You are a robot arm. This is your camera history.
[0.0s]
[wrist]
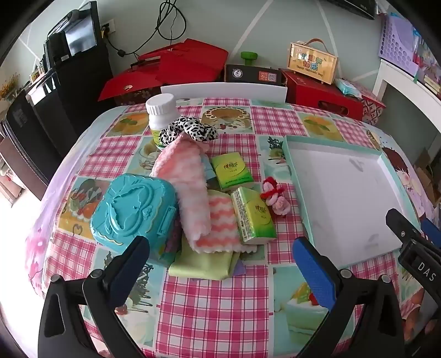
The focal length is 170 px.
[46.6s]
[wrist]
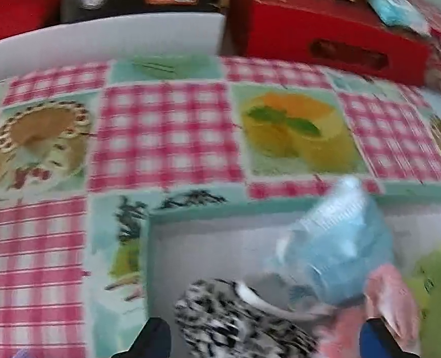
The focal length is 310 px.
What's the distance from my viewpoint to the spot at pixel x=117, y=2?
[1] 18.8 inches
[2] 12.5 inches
[2] 12.5 inches

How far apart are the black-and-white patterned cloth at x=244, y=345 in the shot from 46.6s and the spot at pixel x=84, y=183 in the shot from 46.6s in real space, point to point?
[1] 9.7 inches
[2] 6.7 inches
[2] 6.7 inches

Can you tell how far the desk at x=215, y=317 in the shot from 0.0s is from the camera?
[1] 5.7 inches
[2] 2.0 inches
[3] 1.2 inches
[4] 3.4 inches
[1] 5.7 inches

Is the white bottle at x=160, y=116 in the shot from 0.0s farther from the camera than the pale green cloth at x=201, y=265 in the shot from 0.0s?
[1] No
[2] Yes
[2] Yes

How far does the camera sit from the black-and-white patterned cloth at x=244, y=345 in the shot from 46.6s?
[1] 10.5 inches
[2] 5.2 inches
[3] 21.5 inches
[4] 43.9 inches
[2] 5.2 inches

